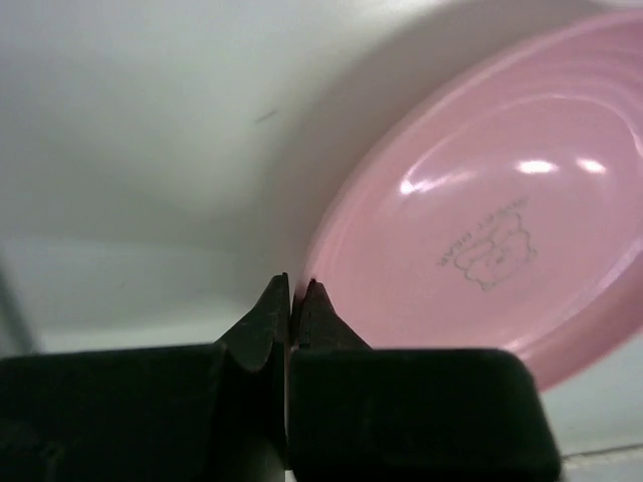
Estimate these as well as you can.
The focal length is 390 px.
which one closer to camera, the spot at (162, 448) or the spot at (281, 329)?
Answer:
spot at (162, 448)
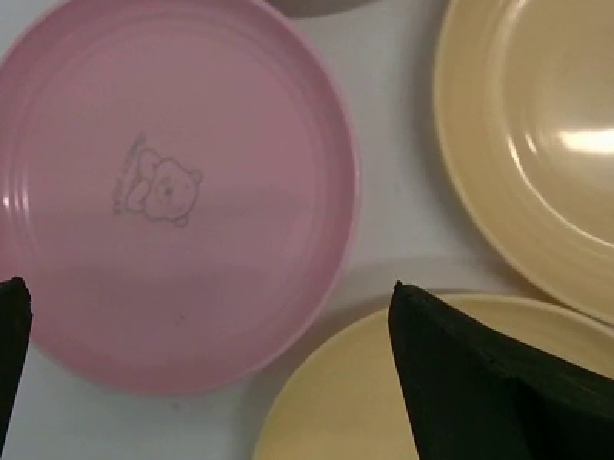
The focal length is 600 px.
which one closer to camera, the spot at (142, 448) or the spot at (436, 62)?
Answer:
spot at (436, 62)
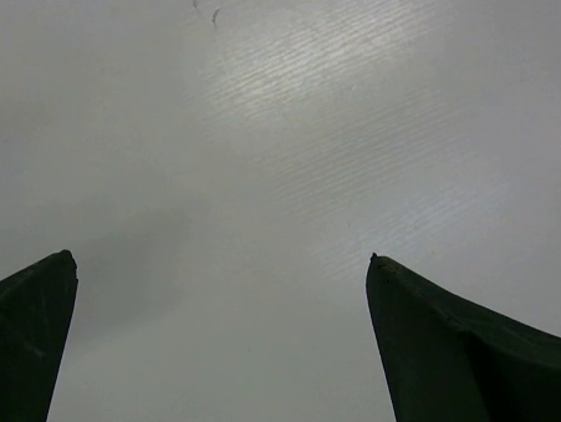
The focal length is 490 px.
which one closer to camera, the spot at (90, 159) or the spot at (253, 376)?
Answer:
spot at (90, 159)
